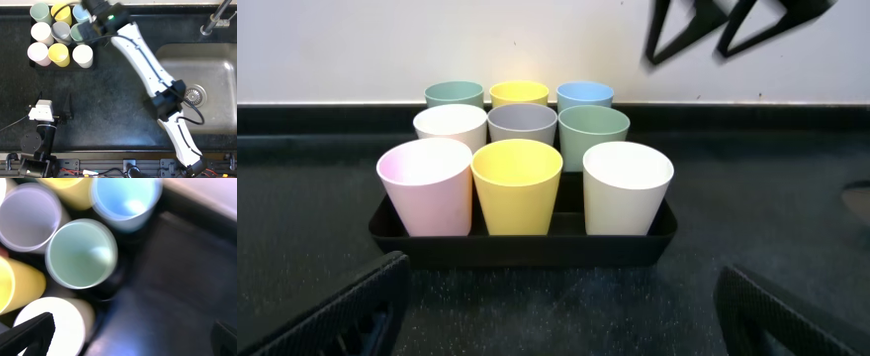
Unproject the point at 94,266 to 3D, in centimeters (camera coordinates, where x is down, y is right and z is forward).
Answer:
(-0.1, -3.7, 26.4)

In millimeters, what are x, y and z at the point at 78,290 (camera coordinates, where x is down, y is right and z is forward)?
(38, -63, 265)

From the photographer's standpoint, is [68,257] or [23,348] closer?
[23,348]

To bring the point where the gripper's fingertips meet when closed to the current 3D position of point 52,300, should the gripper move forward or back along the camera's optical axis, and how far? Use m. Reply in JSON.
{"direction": "forward", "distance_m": 0.085}

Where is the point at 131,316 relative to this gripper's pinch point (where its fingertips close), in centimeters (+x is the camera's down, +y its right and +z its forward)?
(4.3, 1.2, 15.8)

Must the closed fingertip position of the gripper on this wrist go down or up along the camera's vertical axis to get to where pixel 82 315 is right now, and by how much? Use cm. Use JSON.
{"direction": "down", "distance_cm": 2.0}

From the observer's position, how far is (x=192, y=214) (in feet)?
0.803

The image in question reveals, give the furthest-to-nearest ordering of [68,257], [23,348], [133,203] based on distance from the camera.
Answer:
[133,203], [68,257], [23,348]

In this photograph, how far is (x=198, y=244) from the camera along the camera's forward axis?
0.825 ft

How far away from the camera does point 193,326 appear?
0.796 ft

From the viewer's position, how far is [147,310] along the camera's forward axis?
0.830ft

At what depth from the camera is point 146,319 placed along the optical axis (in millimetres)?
252

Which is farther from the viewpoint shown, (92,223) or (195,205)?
(195,205)

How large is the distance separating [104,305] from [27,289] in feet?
0.358

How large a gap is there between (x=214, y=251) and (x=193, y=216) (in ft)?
0.214

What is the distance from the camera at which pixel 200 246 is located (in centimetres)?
25.1

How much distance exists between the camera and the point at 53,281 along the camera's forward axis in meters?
0.270

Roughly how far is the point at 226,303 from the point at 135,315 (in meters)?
0.146

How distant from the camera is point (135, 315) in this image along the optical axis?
0.254 meters

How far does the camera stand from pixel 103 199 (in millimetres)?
197

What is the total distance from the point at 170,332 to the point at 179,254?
0.406 ft

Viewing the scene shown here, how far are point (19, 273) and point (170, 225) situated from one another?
0.730 feet

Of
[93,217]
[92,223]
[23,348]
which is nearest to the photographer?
[23,348]

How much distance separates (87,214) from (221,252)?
223mm

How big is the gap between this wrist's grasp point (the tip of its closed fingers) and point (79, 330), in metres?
0.099

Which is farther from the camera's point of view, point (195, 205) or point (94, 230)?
point (195, 205)

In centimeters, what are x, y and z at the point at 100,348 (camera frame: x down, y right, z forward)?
(12.8, -2.8, 25.5)
